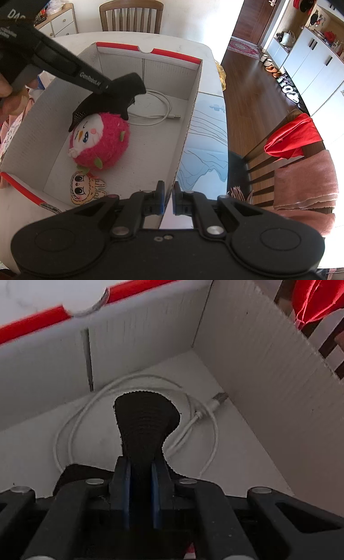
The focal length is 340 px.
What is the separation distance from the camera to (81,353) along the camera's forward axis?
216 millimetres

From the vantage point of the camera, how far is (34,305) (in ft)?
0.994

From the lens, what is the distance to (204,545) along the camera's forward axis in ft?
0.242

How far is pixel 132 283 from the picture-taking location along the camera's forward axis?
0.187 meters

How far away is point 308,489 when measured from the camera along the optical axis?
239 mm

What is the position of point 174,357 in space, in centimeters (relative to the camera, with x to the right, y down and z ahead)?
(0.3, -5.4, 29.4)

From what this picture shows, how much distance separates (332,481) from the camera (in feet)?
0.696

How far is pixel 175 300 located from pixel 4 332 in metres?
0.117

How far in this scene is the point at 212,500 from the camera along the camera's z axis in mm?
92

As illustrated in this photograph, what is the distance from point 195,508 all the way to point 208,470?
16.5cm

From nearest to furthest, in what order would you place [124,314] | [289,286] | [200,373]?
1. [124,314]
2. [200,373]
3. [289,286]

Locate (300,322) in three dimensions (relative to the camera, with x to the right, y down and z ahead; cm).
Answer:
(22.8, -16.5, 54.7)

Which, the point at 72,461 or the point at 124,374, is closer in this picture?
the point at 72,461

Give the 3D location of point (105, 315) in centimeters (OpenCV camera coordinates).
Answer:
(-4.0, -6.3, 19.6)

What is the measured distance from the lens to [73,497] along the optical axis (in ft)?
0.292

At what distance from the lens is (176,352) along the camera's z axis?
29.0 cm

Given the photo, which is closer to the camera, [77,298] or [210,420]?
[210,420]

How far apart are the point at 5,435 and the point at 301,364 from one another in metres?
0.218

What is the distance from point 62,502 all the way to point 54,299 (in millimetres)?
278

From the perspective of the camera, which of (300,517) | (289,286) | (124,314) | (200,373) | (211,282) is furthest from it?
(289,286)

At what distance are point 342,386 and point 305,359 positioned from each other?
2.9 centimetres

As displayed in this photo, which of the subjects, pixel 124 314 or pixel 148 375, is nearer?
pixel 124 314

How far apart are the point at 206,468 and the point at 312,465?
8.0cm
